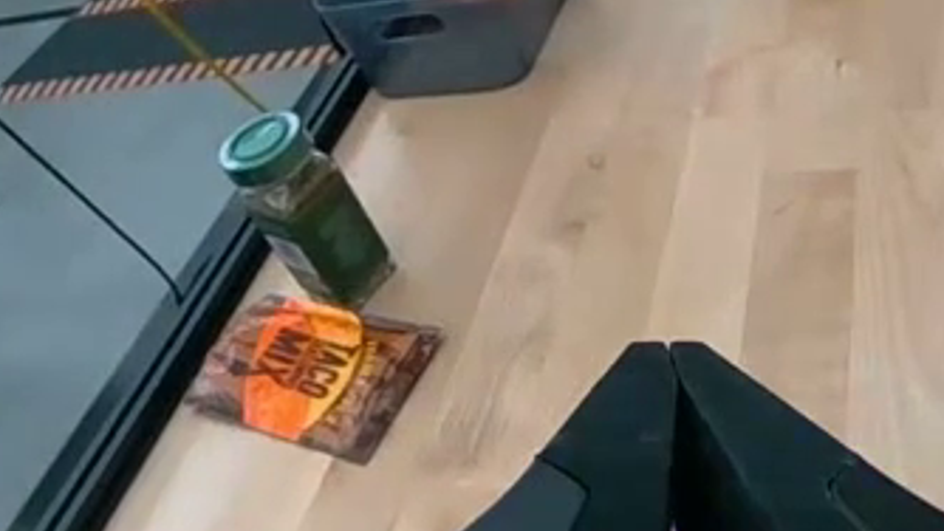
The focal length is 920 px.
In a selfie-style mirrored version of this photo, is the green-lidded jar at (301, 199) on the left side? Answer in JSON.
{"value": "no"}
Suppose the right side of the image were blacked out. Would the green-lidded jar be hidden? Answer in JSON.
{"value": "no"}
